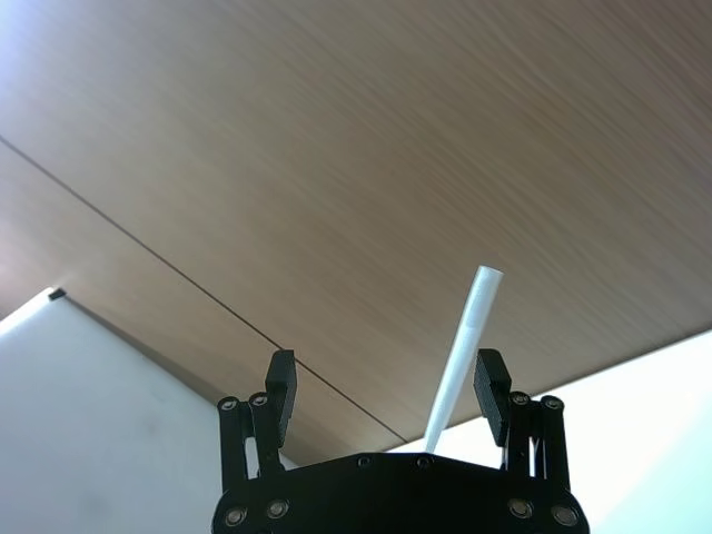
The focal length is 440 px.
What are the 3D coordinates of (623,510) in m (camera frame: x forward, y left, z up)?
(0.345, -0.212, -0.194)

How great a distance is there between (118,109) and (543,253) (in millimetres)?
483

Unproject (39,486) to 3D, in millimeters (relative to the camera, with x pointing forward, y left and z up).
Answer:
(715, 525, -363)

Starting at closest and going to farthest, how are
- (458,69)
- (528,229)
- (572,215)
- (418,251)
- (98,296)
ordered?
(458,69) → (572,215) → (528,229) → (418,251) → (98,296)

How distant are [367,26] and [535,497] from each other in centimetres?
33.5

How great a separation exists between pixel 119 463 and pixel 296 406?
0.341 metres

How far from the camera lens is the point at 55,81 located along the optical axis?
50.7 cm

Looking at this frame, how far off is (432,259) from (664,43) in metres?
0.255

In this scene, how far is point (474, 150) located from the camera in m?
0.366

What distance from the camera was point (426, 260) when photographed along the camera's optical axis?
1.513 ft

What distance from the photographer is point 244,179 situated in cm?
48.7

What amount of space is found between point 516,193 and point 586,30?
0.426 ft

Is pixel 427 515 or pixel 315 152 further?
pixel 315 152

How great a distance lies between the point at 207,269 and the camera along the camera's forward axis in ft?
2.034

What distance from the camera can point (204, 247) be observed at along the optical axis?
1.937 feet

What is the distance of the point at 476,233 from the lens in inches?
16.38

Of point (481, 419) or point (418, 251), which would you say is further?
point (481, 419)

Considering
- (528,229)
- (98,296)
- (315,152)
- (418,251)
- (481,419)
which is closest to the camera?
(528,229)

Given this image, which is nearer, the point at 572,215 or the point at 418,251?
the point at 572,215

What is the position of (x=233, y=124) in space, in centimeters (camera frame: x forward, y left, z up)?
(44.5, 12.8, 14.6)

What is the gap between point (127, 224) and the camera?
24.63 inches

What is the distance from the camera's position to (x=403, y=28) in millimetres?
327

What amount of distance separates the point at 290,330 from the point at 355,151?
31.7 cm
